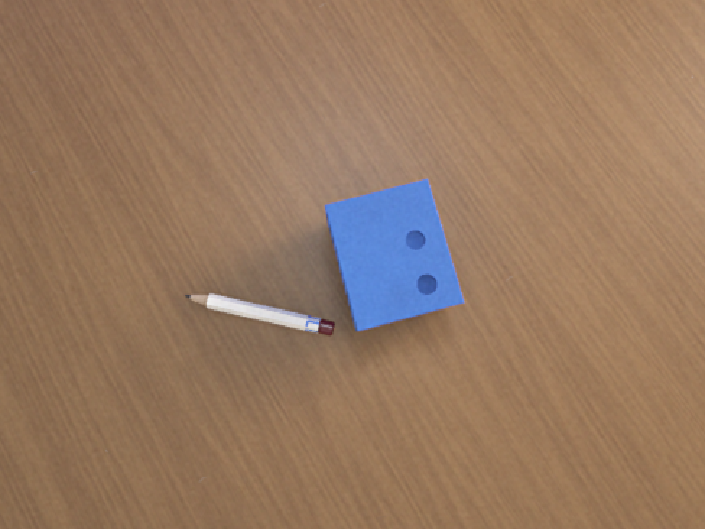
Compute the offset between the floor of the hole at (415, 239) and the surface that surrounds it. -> 0.4 cm.
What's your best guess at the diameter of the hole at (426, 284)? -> 1.0 cm.
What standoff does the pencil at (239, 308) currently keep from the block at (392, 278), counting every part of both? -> 1.0 cm.
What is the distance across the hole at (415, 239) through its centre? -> 1.0 cm.
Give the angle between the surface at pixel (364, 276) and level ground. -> 0 degrees.
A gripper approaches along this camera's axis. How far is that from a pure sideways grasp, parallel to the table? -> 84 degrees.
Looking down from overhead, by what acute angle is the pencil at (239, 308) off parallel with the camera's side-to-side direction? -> 12 degrees.
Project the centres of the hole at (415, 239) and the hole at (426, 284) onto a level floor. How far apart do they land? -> 2.3 cm.
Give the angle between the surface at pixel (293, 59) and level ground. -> 0 degrees.
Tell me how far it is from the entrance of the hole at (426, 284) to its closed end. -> 0.5 cm.
